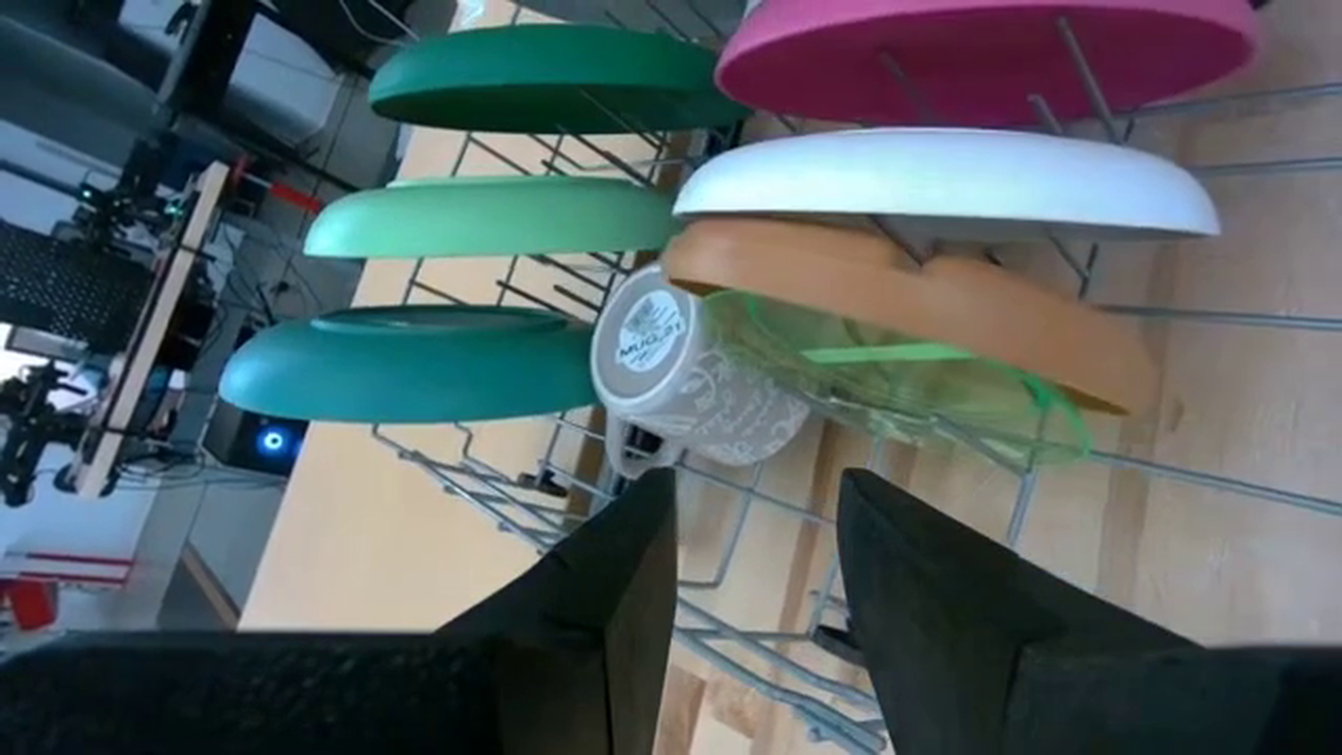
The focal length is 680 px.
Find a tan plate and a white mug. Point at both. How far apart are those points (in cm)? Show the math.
Tan plate: at (967, 305), depth ≈ 18.9 cm
White mug: at (678, 389), depth ≈ 33.5 cm
Gap across the image ≈ 8.4 cm
Depth gap = 33.5 - 18.9 = 14.6 cm
Total distance = sqrt(gap across the image^2 + depth gap^2) = sqrt(8.4^2 + 14.6^2) = 16.8 cm
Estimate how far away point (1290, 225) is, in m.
0.295
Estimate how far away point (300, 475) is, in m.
1.051
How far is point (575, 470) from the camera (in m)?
0.559
